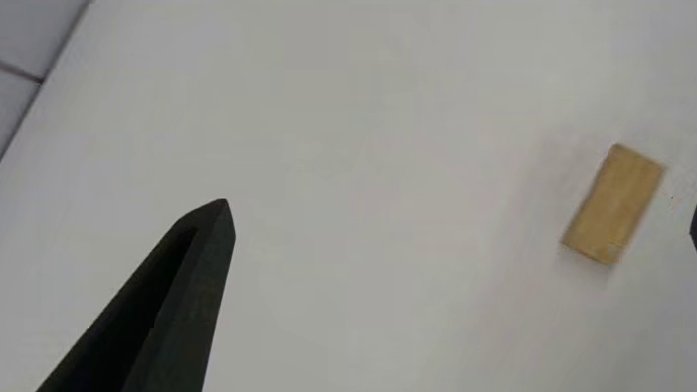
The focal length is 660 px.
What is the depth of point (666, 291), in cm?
36.6
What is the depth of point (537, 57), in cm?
38.3
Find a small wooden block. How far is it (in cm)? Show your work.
Position in the image: (613, 207)
Edges: (587, 255), (639, 155)
Size in the image = √((639 − 587)² + (255 − 155)²) = 113 px
Physical size ≈ 5.9 cm
Depth = focal length × physical size ÷ size in the image = 660 × 5.9 ÷ 113 = 34.5 cm
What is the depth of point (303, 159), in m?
0.40
